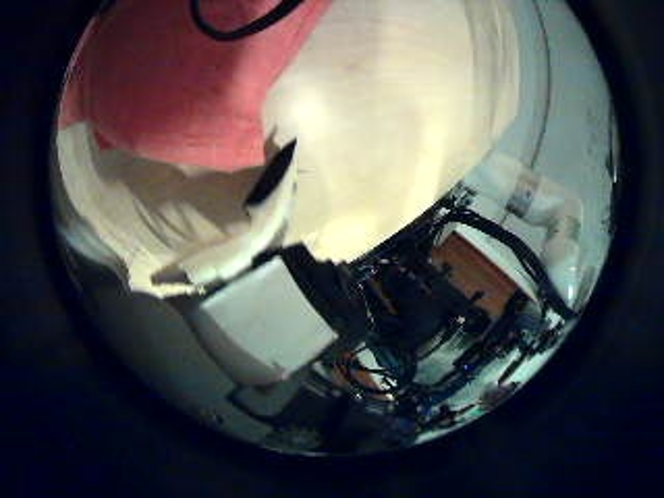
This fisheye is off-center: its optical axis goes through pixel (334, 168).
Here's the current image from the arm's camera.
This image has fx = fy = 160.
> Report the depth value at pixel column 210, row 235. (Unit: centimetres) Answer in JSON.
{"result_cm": 6.5}
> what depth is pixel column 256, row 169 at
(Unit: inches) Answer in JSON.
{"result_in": 2.5}
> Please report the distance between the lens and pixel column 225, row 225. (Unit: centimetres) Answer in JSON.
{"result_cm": 6.7}
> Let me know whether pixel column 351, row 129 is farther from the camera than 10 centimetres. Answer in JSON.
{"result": false}
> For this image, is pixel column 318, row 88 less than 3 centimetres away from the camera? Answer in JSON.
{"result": false}
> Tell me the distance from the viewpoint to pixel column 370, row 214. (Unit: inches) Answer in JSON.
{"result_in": 4.5}
